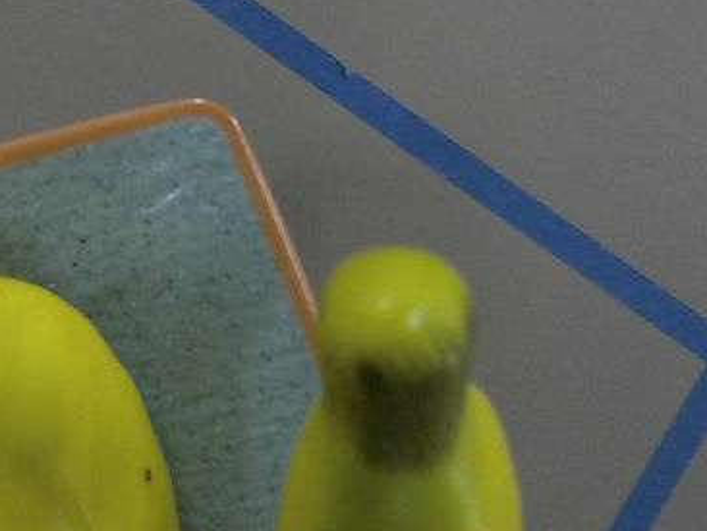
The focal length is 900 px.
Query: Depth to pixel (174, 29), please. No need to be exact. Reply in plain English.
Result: Along the camera's viewing axis, pixel (174, 29) is 234 millimetres out.
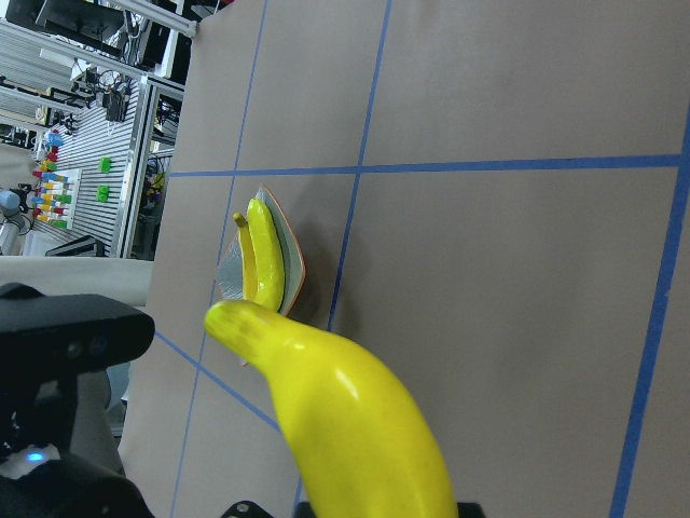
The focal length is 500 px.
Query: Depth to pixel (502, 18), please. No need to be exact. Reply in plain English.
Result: Along the camera's viewing axis, pixel (502, 18) is 533 millimetres out.
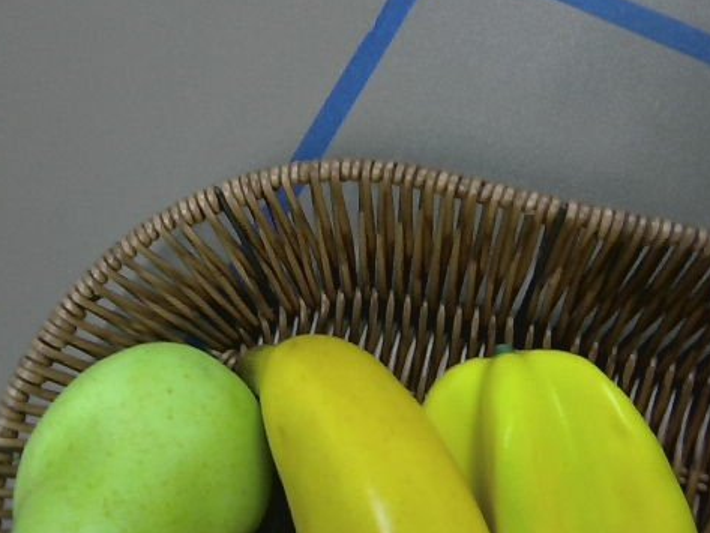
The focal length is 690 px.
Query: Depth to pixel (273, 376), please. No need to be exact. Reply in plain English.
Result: Along the camera's viewing axis, pixel (273, 376) is 180 millimetres out.
